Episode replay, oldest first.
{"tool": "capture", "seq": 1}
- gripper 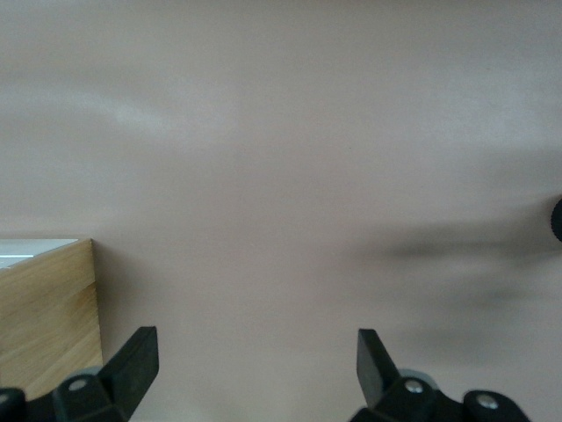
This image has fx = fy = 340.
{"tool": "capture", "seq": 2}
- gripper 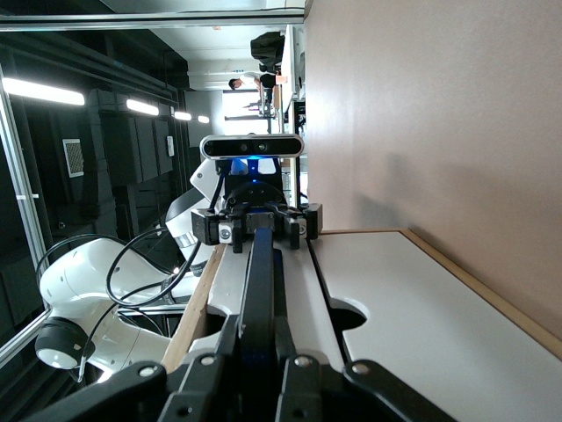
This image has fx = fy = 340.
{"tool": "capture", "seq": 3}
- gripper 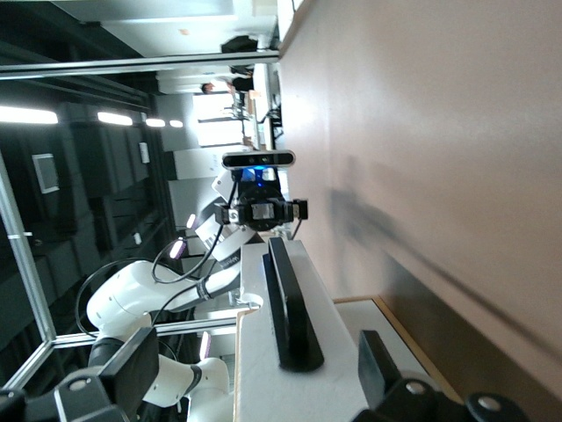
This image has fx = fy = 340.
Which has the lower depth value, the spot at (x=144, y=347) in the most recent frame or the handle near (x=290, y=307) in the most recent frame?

The spot at (x=144, y=347) in the most recent frame.

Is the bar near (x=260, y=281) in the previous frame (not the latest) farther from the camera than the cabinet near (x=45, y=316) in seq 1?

No.

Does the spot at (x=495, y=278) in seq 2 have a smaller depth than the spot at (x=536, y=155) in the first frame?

Yes.

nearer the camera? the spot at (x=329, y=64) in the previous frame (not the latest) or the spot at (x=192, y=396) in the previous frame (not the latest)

The spot at (x=192, y=396) in the previous frame (not the latest).

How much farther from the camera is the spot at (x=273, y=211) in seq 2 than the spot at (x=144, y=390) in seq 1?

7.4 inches.

